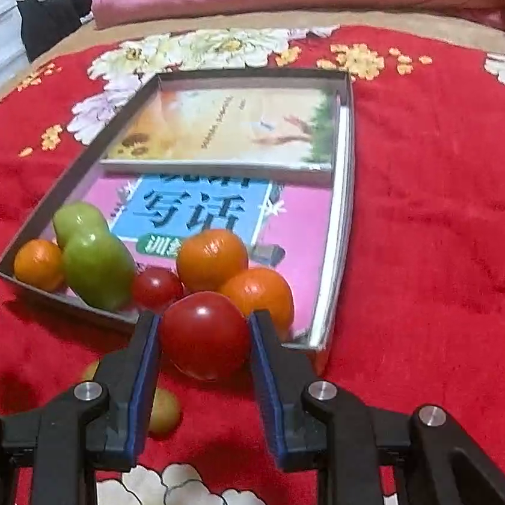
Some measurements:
What would you say the width of the red cherry tomato located at (205,337) is?
a) 2.9 cm b) 1.5 cm c) 0.8 cm d) 0.4 cm
a
What's the depth of the red cherry tomato located at (205,337) in this frame?
a) 17.6 cm b) 6.3 cm c) 10.5 cm d) 29.5 cm
c
